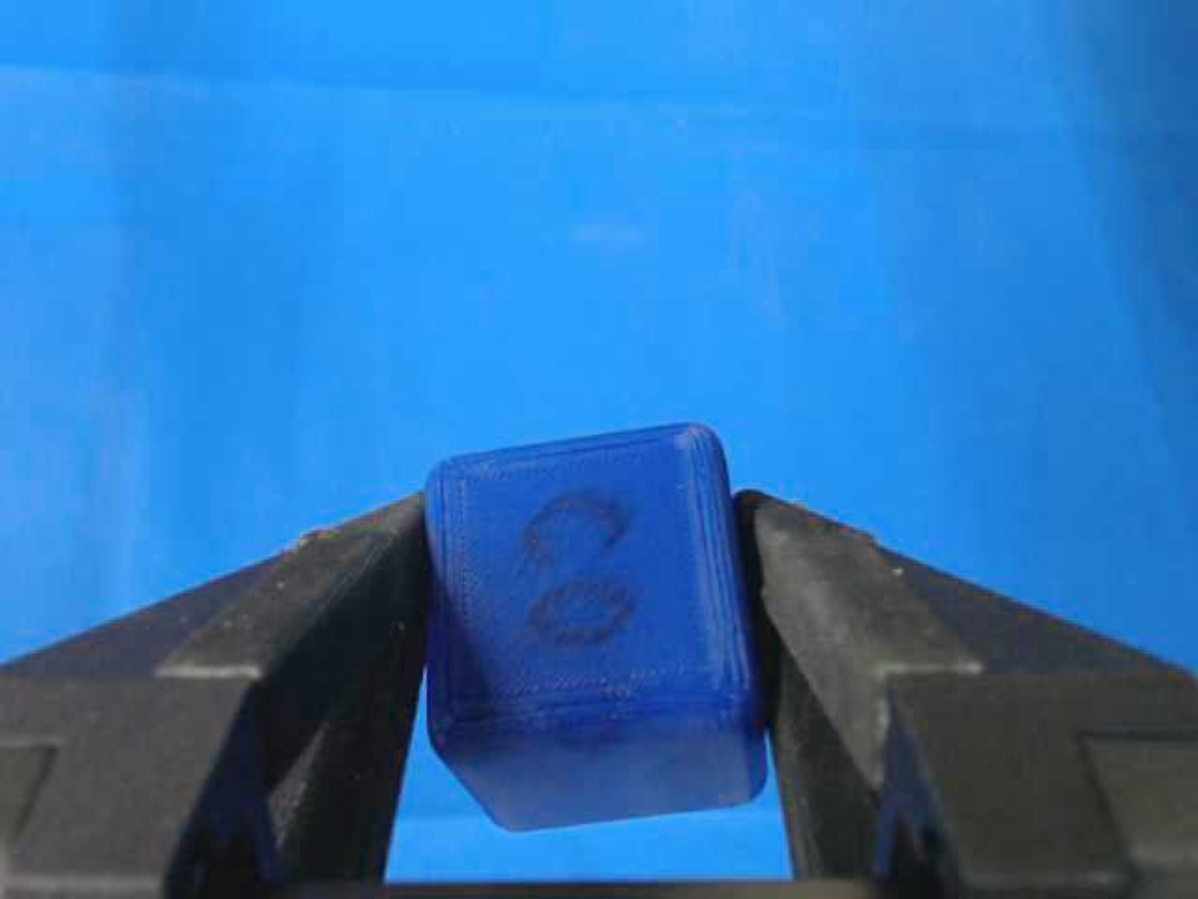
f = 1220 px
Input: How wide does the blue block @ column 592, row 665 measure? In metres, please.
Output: 0.034 m
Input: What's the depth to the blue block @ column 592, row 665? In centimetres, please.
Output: 12.9 cm
